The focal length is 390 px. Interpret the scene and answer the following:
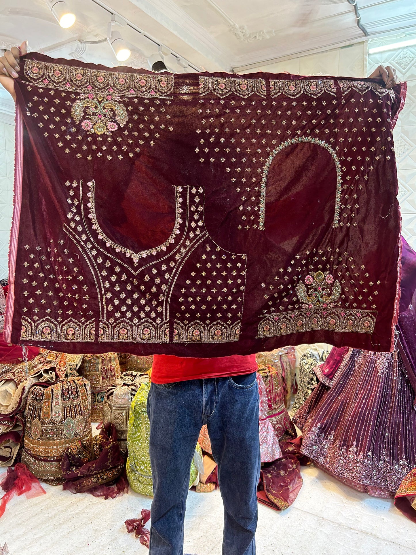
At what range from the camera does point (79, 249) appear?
1.29 metres

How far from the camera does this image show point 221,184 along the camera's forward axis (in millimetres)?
1338

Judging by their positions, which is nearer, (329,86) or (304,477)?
(329,86)

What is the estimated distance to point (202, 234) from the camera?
1.34 meters

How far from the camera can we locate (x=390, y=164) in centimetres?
136

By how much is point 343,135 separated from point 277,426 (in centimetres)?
194

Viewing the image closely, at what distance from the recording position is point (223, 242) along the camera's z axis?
4.43ft

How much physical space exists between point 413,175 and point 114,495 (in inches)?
132

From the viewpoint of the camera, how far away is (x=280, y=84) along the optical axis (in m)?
1.35

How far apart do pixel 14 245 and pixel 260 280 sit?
32.7 inches

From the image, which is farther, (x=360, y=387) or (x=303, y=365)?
(x=303, y=365)

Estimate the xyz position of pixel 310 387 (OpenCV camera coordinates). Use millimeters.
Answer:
(781, 842, 2945)

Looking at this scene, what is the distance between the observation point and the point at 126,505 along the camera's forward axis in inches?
80.0

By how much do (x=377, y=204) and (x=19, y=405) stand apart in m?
2.31

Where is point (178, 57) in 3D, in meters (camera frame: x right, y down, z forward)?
(-0.29, -2.15, 3.76)

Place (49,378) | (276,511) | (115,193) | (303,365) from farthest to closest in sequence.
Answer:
(303,365), (49,378), (276,511), (115,193)

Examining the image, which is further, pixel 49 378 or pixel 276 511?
pixel 49 378

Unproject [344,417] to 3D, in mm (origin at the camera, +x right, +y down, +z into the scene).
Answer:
(823, 846, 2332)

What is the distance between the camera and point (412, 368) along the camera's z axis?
216 cm

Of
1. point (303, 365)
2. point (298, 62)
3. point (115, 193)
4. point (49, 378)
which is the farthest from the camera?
point (298, 62)

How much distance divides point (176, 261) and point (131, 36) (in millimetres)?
2950

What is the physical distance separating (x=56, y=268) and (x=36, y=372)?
146 cm

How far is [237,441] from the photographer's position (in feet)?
4.14
